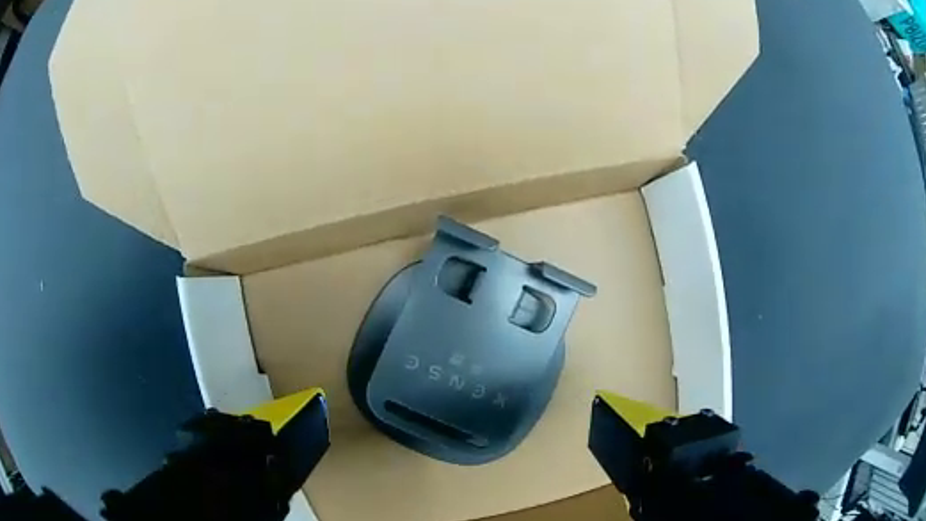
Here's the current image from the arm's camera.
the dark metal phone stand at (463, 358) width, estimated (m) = 0.080
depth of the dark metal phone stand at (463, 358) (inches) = 5.0
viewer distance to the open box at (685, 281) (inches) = 5.0
